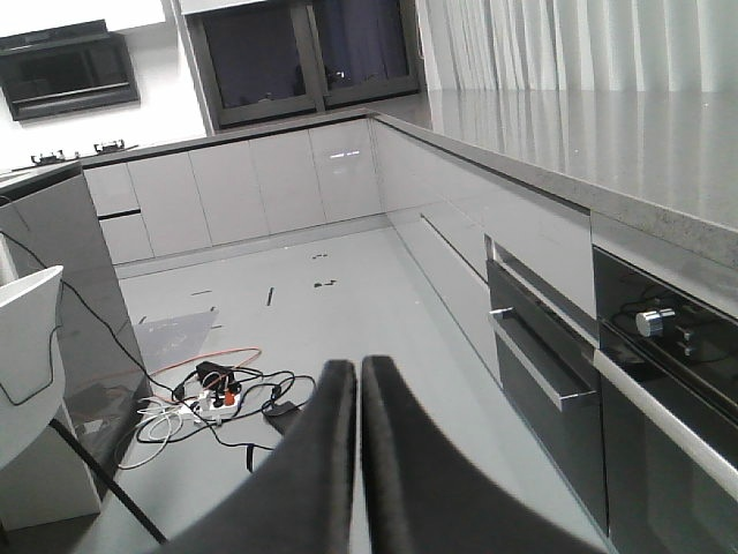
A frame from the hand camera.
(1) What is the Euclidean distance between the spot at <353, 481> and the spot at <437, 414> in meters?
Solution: roughly 1.76 m
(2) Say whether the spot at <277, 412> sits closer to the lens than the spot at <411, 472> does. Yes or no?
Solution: no
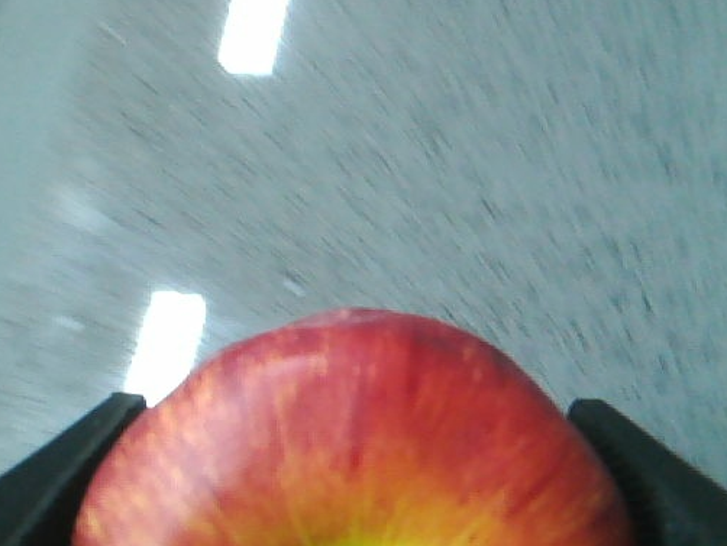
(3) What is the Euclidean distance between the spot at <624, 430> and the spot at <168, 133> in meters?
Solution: roughly 0.28 m
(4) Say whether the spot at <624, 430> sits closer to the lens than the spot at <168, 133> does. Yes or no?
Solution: yes
